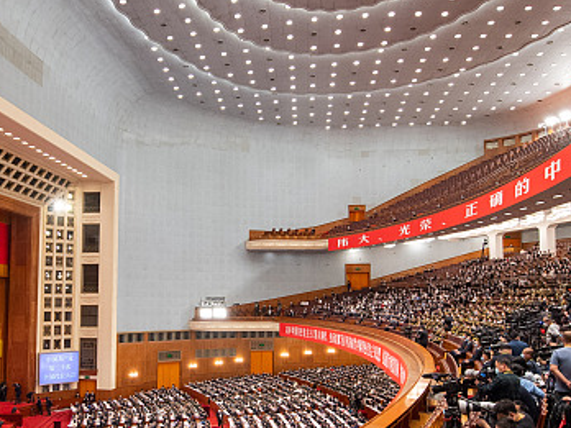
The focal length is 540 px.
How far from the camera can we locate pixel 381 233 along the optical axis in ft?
72.7

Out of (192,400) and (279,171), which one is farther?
(279,171)

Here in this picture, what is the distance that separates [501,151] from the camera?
28.4 meters

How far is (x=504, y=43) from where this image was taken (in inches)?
769

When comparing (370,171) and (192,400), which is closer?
(192,400)

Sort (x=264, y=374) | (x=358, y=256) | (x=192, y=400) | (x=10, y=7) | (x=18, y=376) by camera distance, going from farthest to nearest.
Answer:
(x=358, y=256) → (x=264, y=374) → (x=192, y=400) → (x=18, y=376) → (x=10, y=7)

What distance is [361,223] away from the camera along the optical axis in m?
25.6

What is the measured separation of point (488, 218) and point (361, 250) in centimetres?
1194

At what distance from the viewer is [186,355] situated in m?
23.2

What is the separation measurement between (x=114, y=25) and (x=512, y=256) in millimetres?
19379

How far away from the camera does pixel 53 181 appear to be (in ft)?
58.7

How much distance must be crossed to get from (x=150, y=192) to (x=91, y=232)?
4.74 meters

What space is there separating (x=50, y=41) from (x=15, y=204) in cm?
521

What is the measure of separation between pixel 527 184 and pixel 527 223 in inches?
534

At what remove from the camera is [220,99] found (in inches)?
933

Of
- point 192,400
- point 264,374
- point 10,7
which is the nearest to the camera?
point 10,7

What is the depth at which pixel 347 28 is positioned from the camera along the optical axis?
17.9 meters

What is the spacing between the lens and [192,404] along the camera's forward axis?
18950 mm

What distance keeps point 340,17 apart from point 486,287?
10174 millimetres

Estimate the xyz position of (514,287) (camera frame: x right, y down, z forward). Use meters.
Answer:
(7.11, 2.46, 18.35)

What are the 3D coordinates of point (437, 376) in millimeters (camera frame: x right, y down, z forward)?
(2164, 2420, 8174)

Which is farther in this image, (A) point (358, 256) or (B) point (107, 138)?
(A) point (358, 256)

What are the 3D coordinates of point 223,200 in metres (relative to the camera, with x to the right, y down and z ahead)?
(-3.10, -0.54, 25.95)
